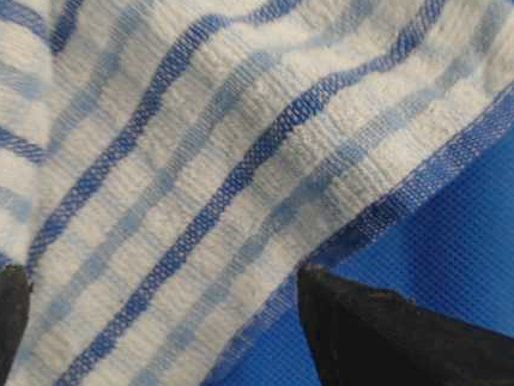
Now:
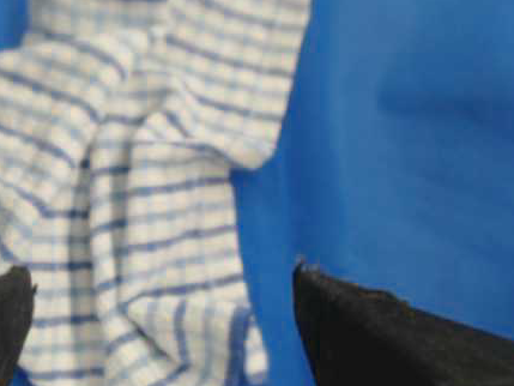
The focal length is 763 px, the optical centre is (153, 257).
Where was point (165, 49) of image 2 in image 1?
out of view
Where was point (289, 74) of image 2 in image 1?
out of view
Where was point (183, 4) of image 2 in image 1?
out of view
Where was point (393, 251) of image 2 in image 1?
out of view
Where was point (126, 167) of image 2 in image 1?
out of view
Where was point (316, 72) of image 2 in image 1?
out of view
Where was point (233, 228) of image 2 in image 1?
out of view
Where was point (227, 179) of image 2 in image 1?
out of view
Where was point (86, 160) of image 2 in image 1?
out of view
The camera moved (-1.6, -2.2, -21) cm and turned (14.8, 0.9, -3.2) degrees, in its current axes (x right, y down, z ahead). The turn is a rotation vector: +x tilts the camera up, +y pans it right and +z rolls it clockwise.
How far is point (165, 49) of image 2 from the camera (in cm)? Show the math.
Same point in image 1: out of view, so can't triangulate
Depth ~ 43.5 cm
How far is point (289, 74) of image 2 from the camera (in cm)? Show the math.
Same point in image 1: out of view, so can't triangulate
Depth ~ 43.9 cm
